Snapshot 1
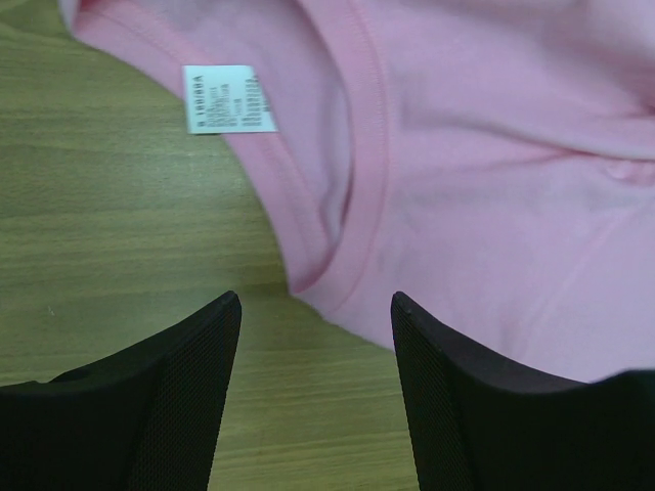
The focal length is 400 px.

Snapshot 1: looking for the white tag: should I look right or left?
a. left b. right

a

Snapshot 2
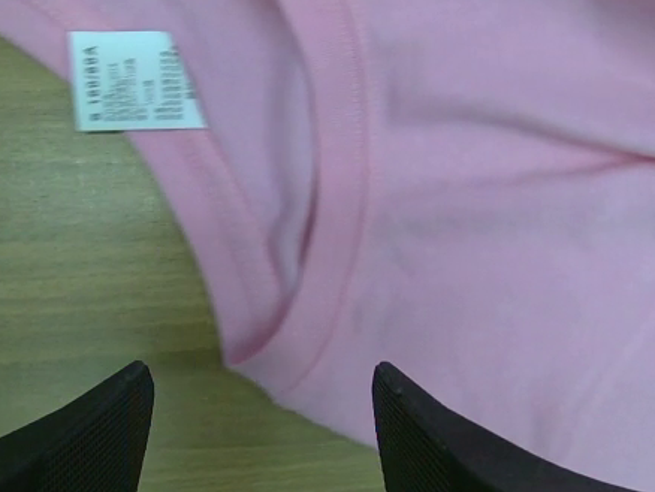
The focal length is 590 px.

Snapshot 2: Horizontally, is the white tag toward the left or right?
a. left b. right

a

